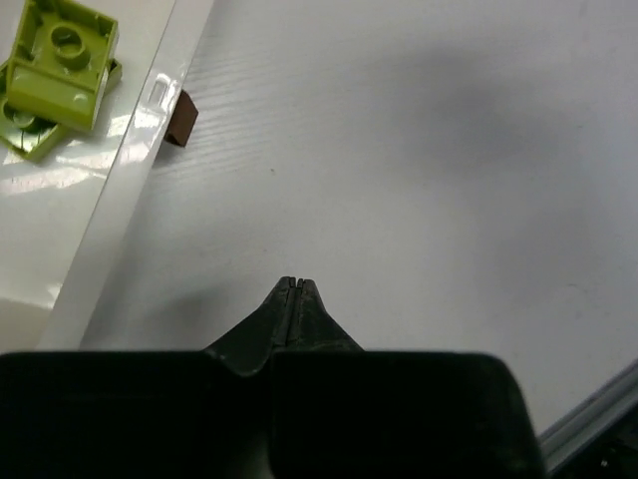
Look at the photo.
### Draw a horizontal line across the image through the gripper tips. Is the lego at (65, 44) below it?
no

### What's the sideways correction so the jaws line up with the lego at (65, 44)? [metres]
left by 0.110

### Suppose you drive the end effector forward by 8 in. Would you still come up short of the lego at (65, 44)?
no

